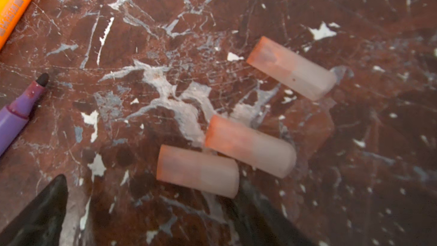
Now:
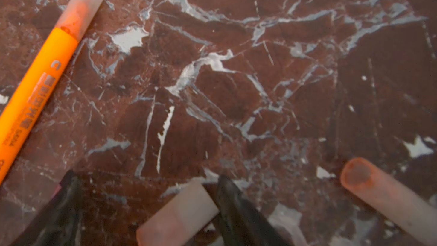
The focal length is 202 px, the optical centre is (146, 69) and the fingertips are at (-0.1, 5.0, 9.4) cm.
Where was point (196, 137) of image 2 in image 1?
[129, 38]
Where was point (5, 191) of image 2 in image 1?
out of view
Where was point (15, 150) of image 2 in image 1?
out of view
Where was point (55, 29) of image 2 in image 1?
out of view
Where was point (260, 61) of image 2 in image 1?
out of view
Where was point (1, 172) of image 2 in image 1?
out of view
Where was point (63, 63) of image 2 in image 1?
out of view
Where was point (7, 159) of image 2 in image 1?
out of view
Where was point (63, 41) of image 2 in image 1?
out of view
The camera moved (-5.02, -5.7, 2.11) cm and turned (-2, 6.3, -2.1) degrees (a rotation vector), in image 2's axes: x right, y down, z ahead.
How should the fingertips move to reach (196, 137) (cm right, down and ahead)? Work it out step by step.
In image 1: (129, 38)
Lens distortion: small
With the camera's turn undone = (129, 38) rotated by (2, -6.3, 2.1) degrees = (107, 29)
Parallax in y = 29 - 137 = -108 px
Pixels from centre = 29 - 69 = -40 px
Depth = (focal length * move down - pixels from centre * move ahead) / parallax = (202 * (-5.7) - (-40) * 2.11) / (-108) = (-1151.4 - (-84.4)) / (-108) = -1067 / (-108) = 9.9 cm
Right of the camera = (x - centre x) * depth / focal length = (196 - 146) * 9.9 / 202 = 2.5 cm
Down from the camera = (y - centre y) * depth / focal length = (137 - 69) * 9.9 / 202 = 3.3 cm
Offset = (right, down, depth) - fingertips = (2.5, 3.3, 9.9) - (-0.1, 5.0, 9.4) = (2.6, -1.7, 0.5) cm
Between the fingers? maybe
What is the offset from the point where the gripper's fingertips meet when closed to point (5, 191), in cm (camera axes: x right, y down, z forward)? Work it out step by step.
In image 1: out of view, so can't triangulate
Depth: about 10.2 cm
Right of the camera: about -7.1 cm
Down from the camera: about 5.8 cm
Offset = (right, down, depth) - fingertips = (-7.1, 5.8, 10.2) - (-0.1, 5.0, 9.4) = (-7.0, 0.8, 0.8) cm
Between the fingers? no
